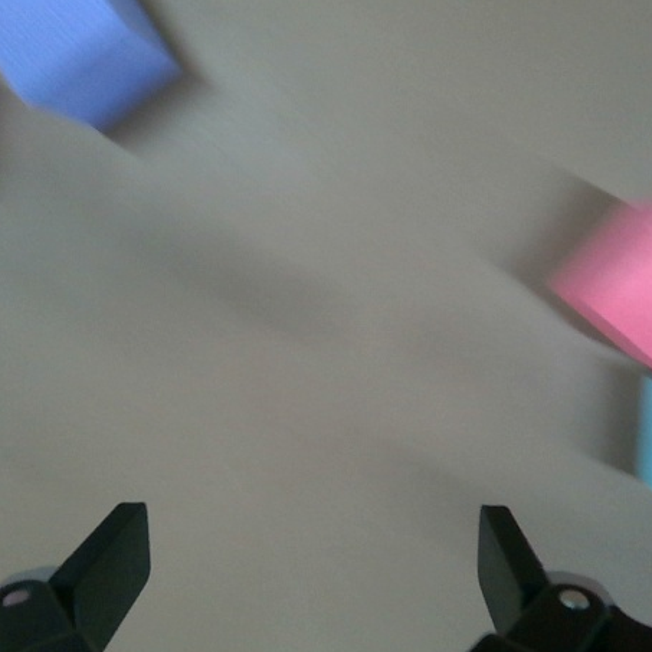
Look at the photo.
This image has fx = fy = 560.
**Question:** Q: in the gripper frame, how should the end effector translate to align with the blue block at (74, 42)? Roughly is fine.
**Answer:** left 11 cm; up 18 cm

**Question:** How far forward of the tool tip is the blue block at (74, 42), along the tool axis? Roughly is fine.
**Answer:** 10 cm

